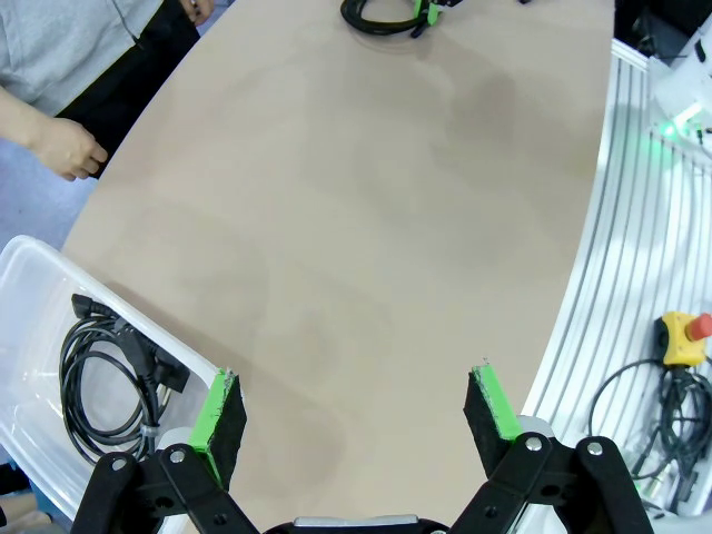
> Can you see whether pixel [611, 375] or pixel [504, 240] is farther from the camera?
pixel [611, 375]
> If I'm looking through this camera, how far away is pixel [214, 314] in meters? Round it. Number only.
0.42
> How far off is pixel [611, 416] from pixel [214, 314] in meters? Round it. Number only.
0.57
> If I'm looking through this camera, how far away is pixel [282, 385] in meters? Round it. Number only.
0.40
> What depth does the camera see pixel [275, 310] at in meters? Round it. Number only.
0.41
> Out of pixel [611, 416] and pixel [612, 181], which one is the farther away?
pixel [612, 181]
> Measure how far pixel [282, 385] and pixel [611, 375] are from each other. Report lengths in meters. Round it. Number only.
0.48
